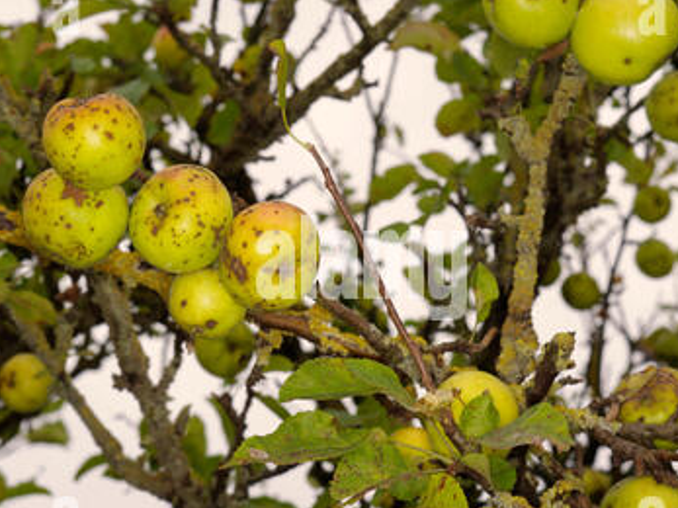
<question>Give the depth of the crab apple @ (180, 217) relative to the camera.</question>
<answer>approximately 58 cm</answer>
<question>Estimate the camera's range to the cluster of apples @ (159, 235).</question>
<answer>approximately 58 cm</answer>
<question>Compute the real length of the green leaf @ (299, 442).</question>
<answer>approximately 6 cm</answer>
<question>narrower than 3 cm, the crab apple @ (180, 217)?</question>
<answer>nope</answer>
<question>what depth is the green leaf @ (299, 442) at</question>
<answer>approximately 55 cm</answer>
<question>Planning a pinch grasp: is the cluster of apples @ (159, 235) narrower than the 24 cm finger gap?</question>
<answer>yep</answer>
